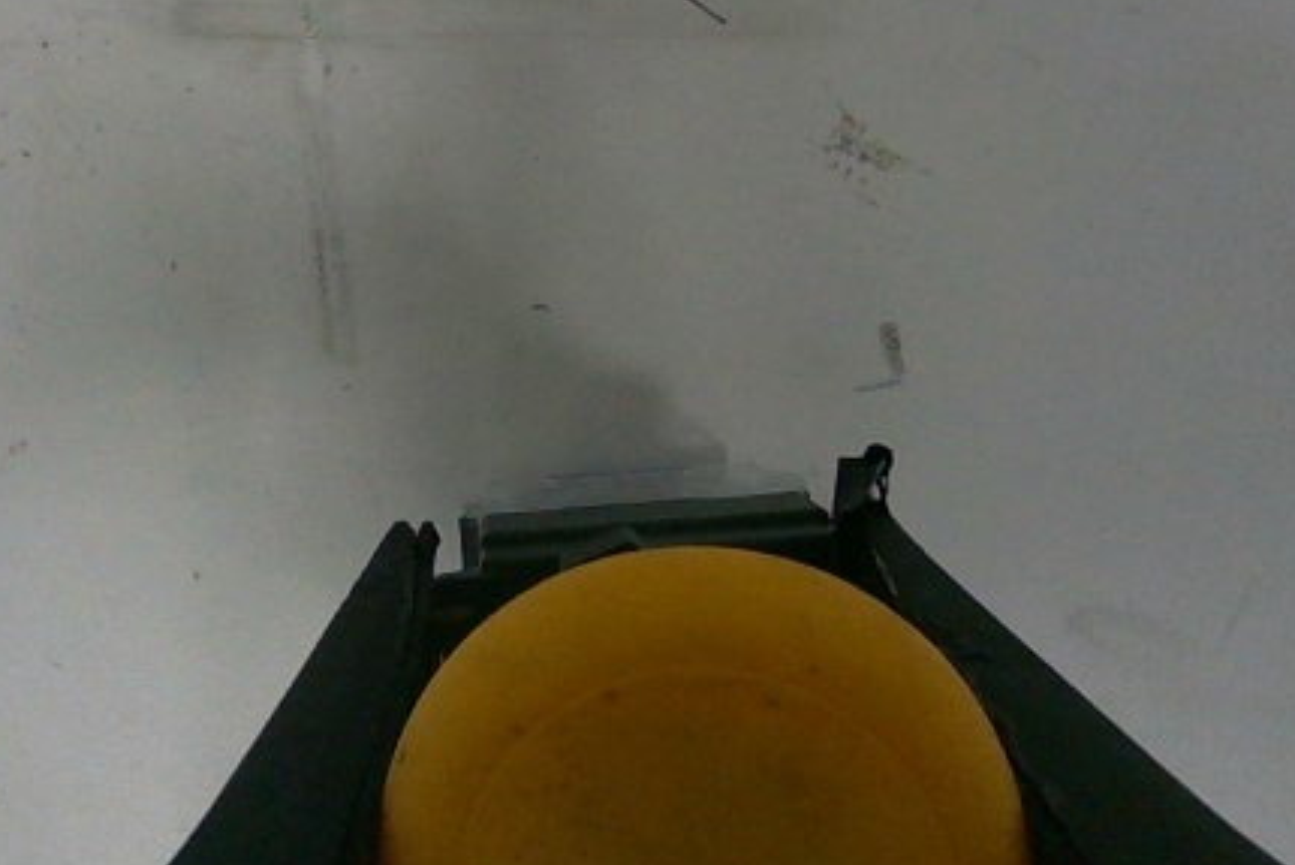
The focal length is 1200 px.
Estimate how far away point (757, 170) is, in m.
0.14
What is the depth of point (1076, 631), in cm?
14.0
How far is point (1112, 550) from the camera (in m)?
0.14
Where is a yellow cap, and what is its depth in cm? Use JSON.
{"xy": [694, 764], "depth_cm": 6.5}
